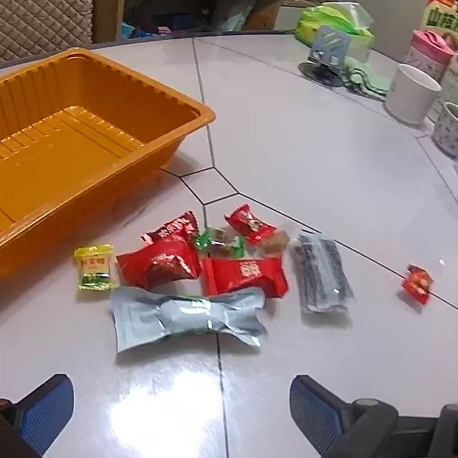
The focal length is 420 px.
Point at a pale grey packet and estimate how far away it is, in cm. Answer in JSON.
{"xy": [147, 318], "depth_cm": 30.7}
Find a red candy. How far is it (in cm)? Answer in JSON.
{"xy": [169, 260], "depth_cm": 30.7}
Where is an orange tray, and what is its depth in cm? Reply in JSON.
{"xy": [36, 149], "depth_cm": 41.8}
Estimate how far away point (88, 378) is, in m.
0.29
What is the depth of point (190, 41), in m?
0.66
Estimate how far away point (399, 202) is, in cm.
47.1
